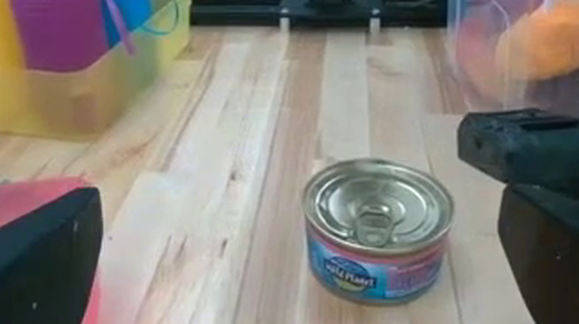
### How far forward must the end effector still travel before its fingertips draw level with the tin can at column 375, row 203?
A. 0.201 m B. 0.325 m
A

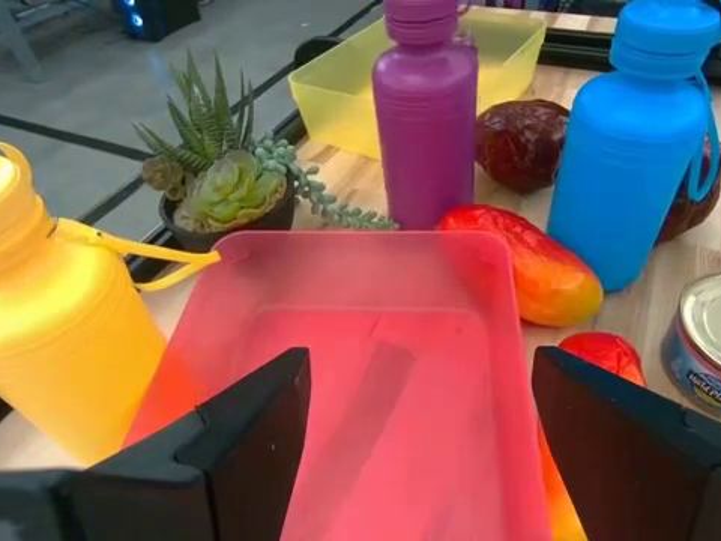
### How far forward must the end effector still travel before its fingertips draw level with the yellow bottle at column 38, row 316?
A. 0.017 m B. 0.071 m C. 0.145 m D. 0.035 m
B

